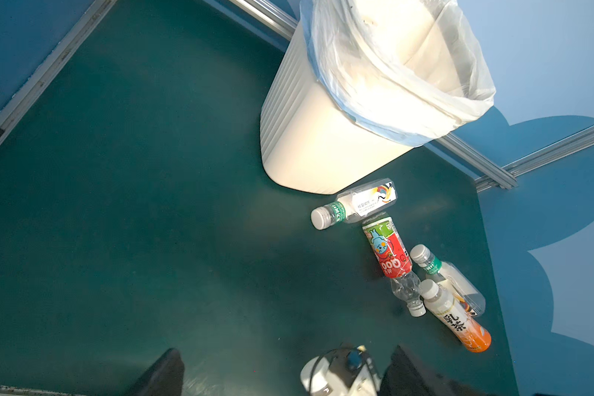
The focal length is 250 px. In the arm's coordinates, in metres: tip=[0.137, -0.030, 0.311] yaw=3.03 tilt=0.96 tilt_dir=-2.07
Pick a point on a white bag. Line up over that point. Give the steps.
White bag: pixel (396, 60)
Where the gripper would land: (182, 321)
Gap right in the image: about 0.141 m
Gap up in the image: about 0.239 m
Image right, in the arm's axes = (cos(yaw), sin(yaw)) = (cos(3.03), sin(3.03)) = (-0.994, 0.111)
Image up, in the arm's axes = (-sin(yaw), cos(yaw)) = (-0.111, -0.994)
Move = gap right * image right + gap up * image up = 0.141 * (-0.994, 0.111) + 0.239 * (-0.111, -0.994) = (-0.167, -0.222) m
Goal = tip + move = (0.137, -0.030) + (-0.167, -0.222) = (-0.030, -0.252) m
Length of the move = sqrt((-0.167)^2 + (-0.222)^2) = 0.278 m
Already lined up (within 0.02 m)? 0.278 >= 0.02, so no
